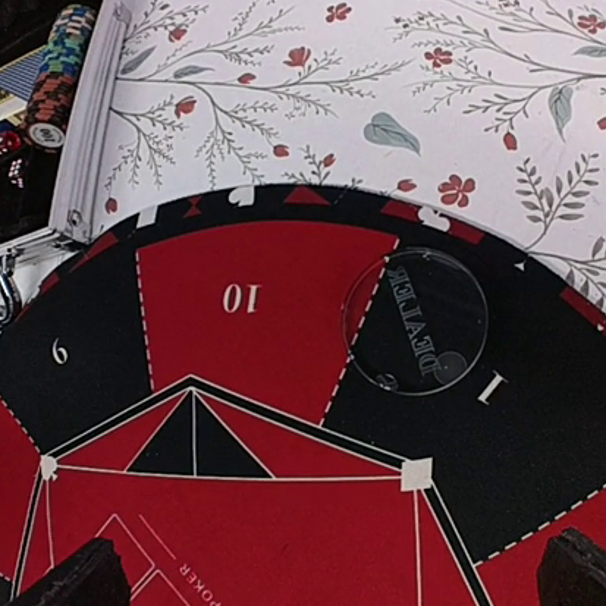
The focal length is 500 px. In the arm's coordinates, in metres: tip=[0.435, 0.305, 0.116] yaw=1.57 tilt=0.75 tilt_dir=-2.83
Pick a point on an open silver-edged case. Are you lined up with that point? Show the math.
Open silver-edged case: pixel (90, 140)
Going straight down, the gripper lands at: (406, 506)
Offset right in the image ≈ -0.177 m
Offset up in the image ≈ 0.207 m
Image right, in the arm's axes = (cos(yaw), sin(yaw)) = (cos(1.57), sin(1.57)) = (0.001, 1.000)
Image up, in the arm's axes = (-sin(yaw), cos(yaw)) = (-1.000, 0.001)
Move = offset right × image right + offset up × image up = -0.177 × (0.001, 1.000) + 0.207 × (-1.000, 0.001) = (-0.207, -0.177) m
Target = tip + move = (0.435, 0.305) + (-0.207, -0.177) = (0.228, 0.128) m
Length of the move = √((-0.207)² + (-0.177)²) = 0.272 m
Lined up (within 0.02 m)? 0.272 ≥ 0.02, so no
